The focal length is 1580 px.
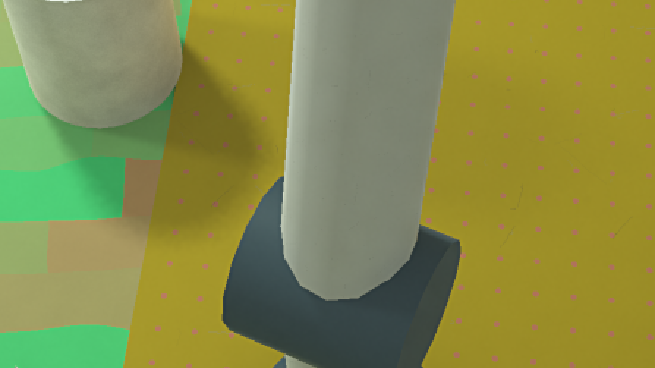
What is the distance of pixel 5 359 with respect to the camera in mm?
791

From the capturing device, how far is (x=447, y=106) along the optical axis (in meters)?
0.86

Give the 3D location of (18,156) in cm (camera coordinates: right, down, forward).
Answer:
(-16.9, -1.5, 85.4)

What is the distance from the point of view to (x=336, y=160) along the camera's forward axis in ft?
1.76

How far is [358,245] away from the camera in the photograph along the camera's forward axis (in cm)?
56.7

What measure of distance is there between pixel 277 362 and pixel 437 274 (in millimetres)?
174

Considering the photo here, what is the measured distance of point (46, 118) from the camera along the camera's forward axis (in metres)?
0.87

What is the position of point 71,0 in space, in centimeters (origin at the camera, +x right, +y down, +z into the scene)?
(-12.6, -9.0, 76.7)

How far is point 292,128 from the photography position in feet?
1.80

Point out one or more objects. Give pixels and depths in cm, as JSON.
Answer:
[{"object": "mug", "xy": [106, 31], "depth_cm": 79.2}]

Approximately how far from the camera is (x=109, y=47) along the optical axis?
803 mm

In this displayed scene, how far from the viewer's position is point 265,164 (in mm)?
847
